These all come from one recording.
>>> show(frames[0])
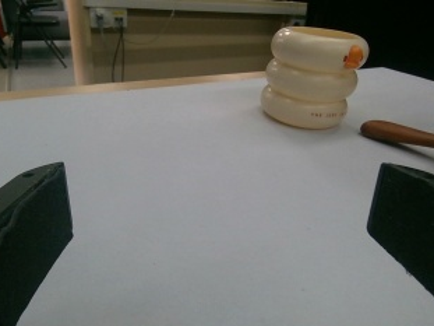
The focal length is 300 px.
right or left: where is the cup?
Right.
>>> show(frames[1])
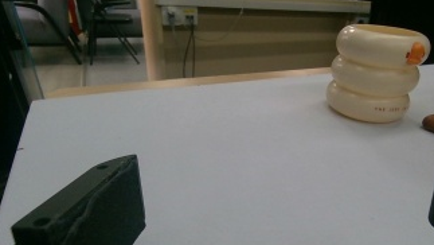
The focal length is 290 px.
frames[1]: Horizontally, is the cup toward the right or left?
Right.
